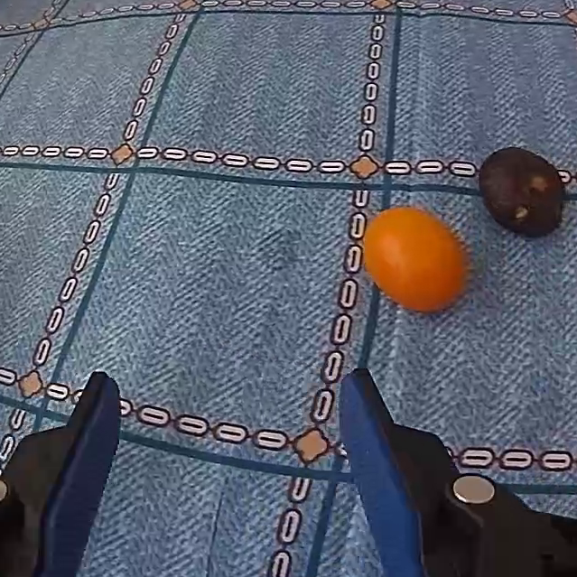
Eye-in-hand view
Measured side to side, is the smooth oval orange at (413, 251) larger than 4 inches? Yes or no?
No
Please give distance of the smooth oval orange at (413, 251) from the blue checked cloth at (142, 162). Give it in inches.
5.9
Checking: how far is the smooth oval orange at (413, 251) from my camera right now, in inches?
7.8
